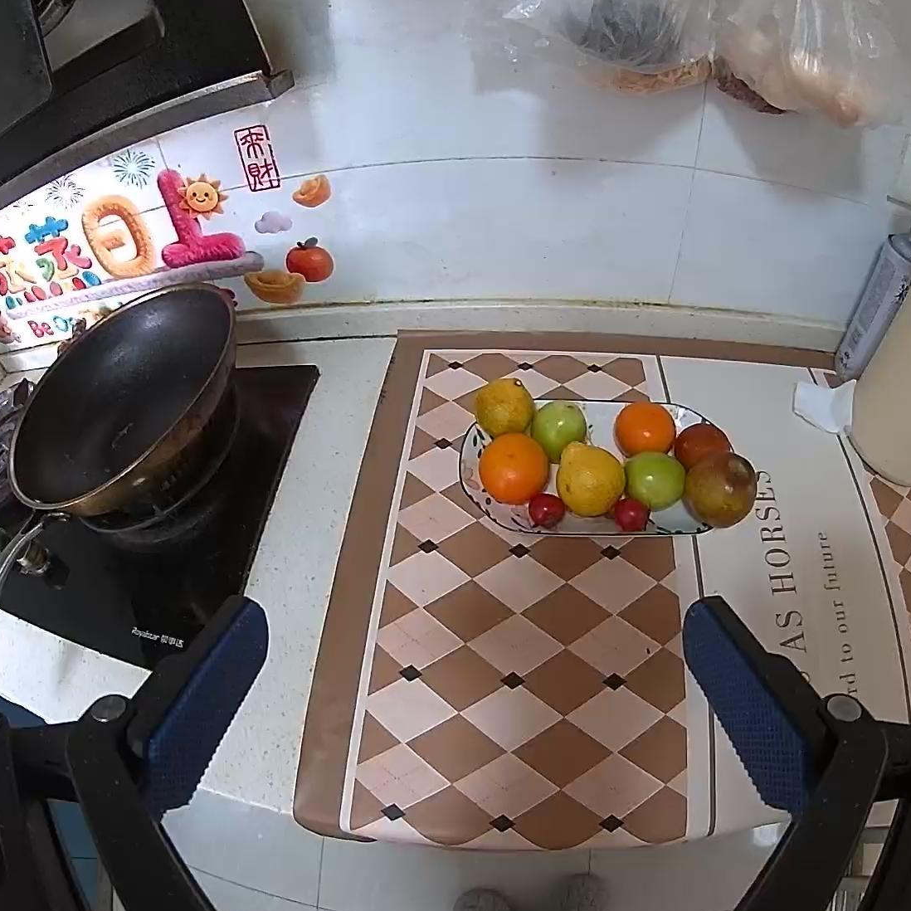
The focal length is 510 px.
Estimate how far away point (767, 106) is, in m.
0.338
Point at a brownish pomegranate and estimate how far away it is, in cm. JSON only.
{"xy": [720, 489], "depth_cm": 38.1}
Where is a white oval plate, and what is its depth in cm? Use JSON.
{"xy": [669, 528], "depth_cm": 43.2}
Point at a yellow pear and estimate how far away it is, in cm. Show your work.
Location: (590, 479)
Endpoints: (581, 516), (600, 448)
Apparent span = √((600 - 581)² + (516 - 448)²) = 71 px
True span ≈ 6.1 cm
Depth = focal length · true span / apparent span = 510 · 6.1 / 71 = 43.8 cm
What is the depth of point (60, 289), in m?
0.592
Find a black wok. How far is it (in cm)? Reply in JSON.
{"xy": [125, 406], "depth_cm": 51.2}
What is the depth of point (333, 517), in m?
0.487
